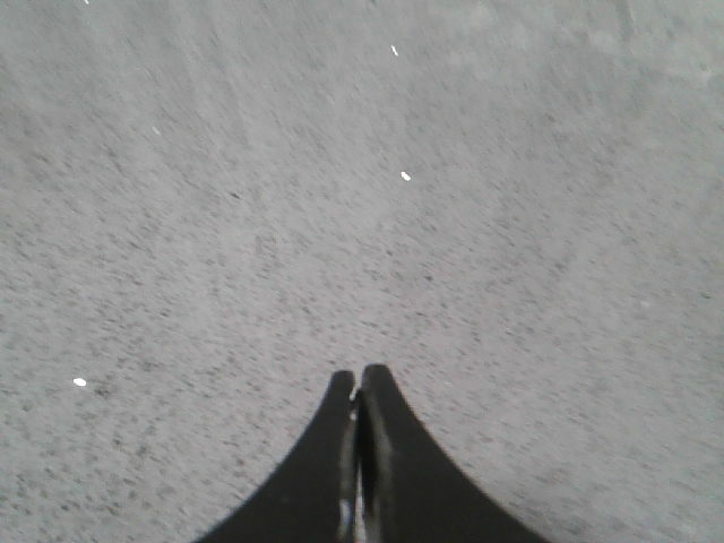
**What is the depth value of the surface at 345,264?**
30.5 cm.

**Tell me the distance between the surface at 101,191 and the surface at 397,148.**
18.6 cm.

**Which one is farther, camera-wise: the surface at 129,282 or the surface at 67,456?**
The surface at 129,282.

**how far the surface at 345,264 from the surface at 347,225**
2.9 cm.

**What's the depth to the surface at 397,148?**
37.1 cm.

